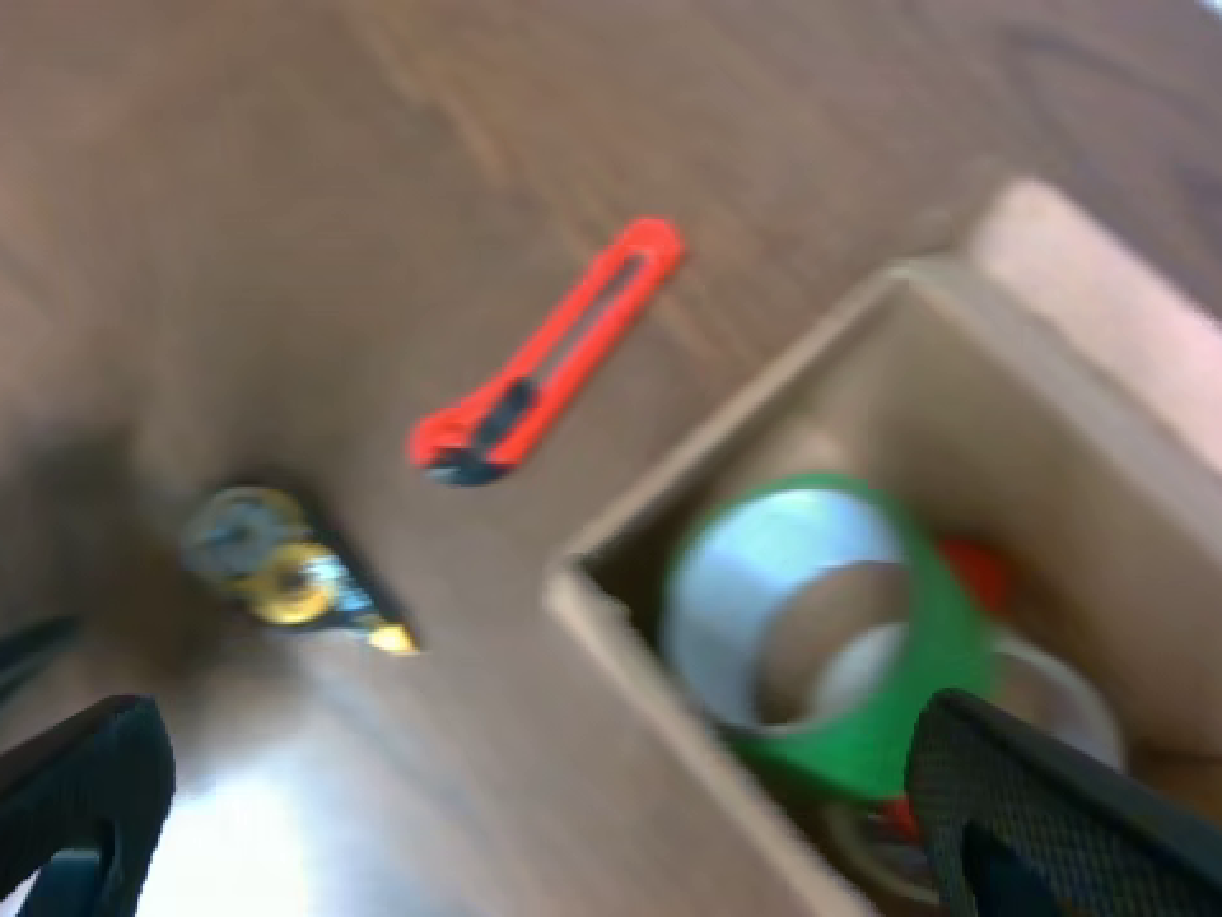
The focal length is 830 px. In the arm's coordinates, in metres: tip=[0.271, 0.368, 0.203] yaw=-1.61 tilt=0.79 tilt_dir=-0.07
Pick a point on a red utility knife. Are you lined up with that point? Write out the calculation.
Red utility knife: pixel (477, 436)
Spot straight below the gripper: (517, 763)
Error right in the picture ≈ -0.018 m
Error up in the picture ≈ 0.120 m
Picture right, in the arm's axes = (cos(yaw), sin(yaw)) = (cos(-1.61), sin(-1.61)) = (-0.039, -0.999)
Picture up, in the arm's axes = (-sin(yaw), cos(yaw)) = (0.999, -0.039)
Move = error right * picture right + error up * picture up = -0.018 * (-0.039, -0.999) + 0.120 * (0.999, -0.039) = (0.121, 0.013) m
Target = tip + move = (0.271, 0.368) + (0.121, 0.013) = (0.392, 0.381) m
Distance to move = sqrt(0.121^2 + 0.013^2) = 0.122 m
Lined up (within 0.02 m)? 0.122 >= 0.02, so no
